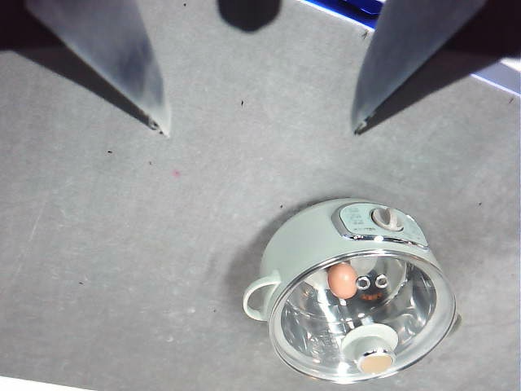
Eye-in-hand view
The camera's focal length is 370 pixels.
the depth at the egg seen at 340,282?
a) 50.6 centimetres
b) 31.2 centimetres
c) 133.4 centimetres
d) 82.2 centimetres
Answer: a
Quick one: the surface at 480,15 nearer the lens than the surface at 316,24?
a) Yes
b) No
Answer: a
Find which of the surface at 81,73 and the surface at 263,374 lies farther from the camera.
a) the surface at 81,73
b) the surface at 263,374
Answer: b
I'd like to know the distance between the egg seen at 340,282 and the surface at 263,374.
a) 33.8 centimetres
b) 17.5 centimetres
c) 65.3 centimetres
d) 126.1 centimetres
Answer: a
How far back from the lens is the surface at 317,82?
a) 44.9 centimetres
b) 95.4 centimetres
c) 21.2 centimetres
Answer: a
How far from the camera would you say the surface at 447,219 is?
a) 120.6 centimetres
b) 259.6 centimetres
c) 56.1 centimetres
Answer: c
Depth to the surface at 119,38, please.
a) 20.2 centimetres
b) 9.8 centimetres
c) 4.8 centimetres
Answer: b
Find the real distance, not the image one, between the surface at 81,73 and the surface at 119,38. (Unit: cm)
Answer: 1.6 centimetres
